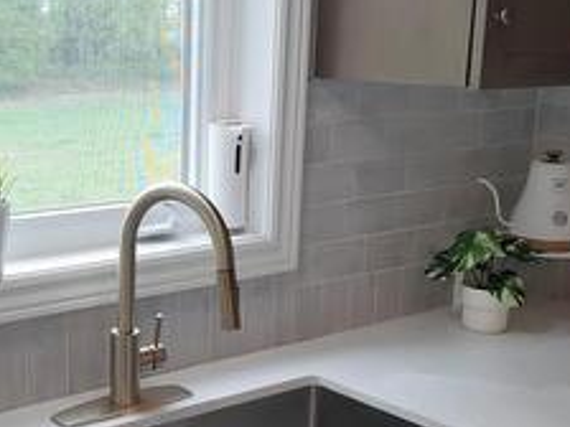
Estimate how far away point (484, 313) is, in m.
1.865
